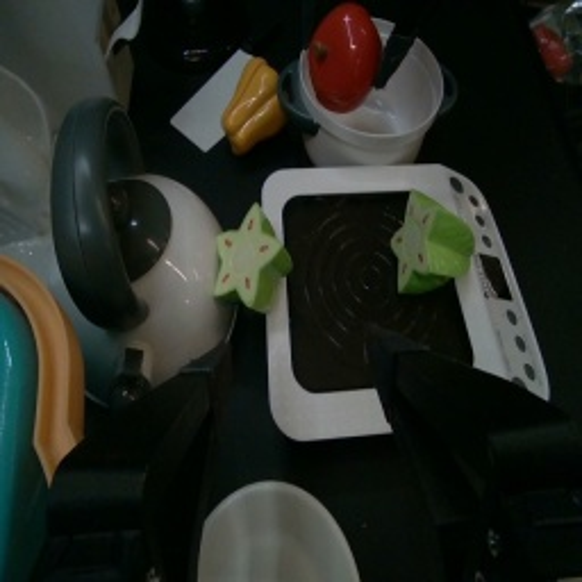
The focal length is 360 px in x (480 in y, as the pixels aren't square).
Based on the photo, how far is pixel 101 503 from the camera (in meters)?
0.07

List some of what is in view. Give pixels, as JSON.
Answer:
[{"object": "white kitchen scale", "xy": [489, 273]}]

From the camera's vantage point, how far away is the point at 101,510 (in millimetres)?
68

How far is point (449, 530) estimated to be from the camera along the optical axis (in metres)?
0.10

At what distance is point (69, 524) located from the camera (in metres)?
0.07

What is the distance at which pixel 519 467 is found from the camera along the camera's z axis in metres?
0.07

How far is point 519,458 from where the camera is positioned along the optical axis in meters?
0.07
